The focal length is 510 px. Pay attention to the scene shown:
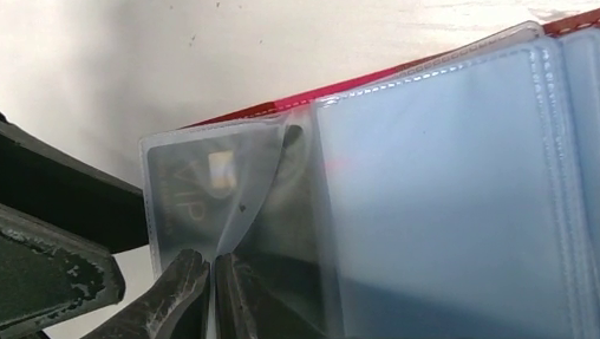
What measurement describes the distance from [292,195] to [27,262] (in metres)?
0.07

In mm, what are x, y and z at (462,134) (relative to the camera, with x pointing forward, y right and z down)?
(126, 37, -8)

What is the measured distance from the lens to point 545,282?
115 mm

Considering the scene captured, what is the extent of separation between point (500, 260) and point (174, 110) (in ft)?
0.44

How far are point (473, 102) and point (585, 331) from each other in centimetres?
5.3

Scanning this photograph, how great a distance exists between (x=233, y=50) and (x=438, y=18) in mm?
74

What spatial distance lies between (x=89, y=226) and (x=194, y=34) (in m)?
0.08

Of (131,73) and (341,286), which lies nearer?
(341,286)

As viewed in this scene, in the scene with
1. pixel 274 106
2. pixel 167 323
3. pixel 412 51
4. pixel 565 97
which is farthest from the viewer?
pixel 274 106

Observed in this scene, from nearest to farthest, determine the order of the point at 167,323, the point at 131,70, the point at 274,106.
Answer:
1. the point at 167,323
2. the point at 274,106
3. the point at 131,70

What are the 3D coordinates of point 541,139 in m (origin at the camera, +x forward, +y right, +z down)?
(0.117, 0.050, -0.006)

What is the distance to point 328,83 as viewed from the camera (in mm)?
155

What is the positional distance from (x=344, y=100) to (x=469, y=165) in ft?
0.12

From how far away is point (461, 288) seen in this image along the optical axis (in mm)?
124

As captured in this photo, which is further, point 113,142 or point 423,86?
point 113,142

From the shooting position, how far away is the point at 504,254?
119mm

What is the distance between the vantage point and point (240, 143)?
0.491 ft

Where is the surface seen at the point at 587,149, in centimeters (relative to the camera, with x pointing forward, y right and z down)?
(11.1, 5.6, -0.4)

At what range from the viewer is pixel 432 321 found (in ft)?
0.42

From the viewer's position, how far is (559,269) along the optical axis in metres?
0.11

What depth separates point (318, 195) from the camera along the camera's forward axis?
0.15 metres

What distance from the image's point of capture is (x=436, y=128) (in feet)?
0.43

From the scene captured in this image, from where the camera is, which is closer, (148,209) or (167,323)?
(167,323)
